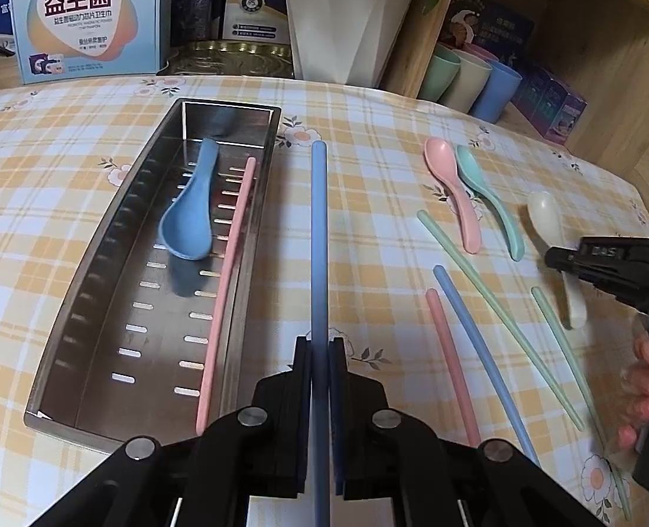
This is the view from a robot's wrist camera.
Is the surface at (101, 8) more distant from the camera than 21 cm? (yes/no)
yes
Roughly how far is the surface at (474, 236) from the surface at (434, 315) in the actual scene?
Roughly 9.1 cm in a straight line.
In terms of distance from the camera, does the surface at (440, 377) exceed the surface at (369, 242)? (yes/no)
no
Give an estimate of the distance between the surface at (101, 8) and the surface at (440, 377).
It comes to 59.9 cm.
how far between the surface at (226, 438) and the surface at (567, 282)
~29.6 cm
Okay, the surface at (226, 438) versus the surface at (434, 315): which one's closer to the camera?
The surface at (226, 438) is in front.
